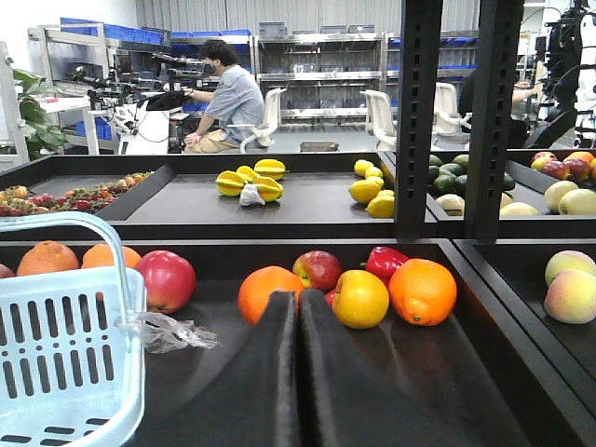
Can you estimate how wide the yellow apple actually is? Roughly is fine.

around 0.08m

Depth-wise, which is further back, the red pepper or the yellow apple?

the red pepper

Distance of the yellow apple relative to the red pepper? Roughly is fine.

around 0.13m

